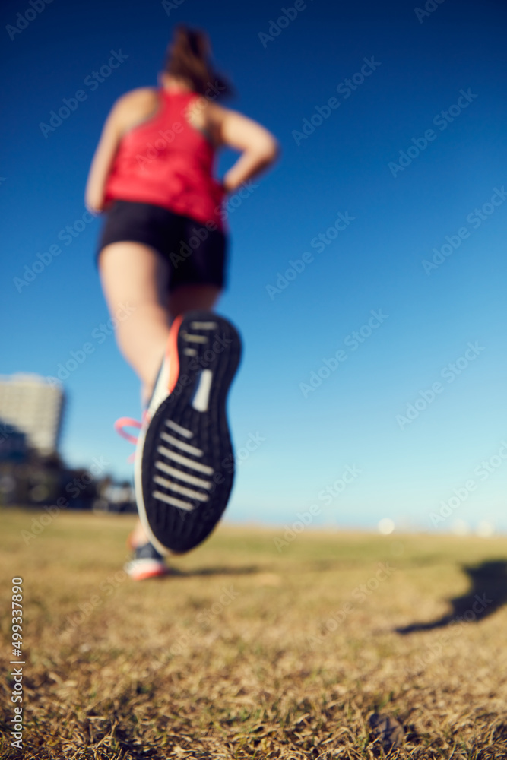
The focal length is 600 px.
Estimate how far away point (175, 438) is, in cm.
136.1
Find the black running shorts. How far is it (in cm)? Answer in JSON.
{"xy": [169, 242], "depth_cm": 168.9}
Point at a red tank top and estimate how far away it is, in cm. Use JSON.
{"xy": [169, 163], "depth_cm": 177.3}
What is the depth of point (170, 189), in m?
1.733
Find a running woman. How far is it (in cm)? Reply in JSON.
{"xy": [173, 287], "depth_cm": 180.4}
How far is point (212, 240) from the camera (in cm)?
180.3
